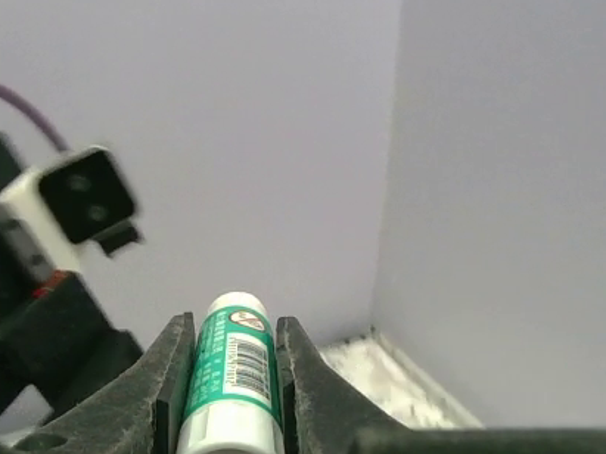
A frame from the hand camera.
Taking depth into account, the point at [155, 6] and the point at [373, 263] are 49.7 centimetres apart.
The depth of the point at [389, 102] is 80.6 centimetres.
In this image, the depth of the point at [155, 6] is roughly 61.1 centimetres.
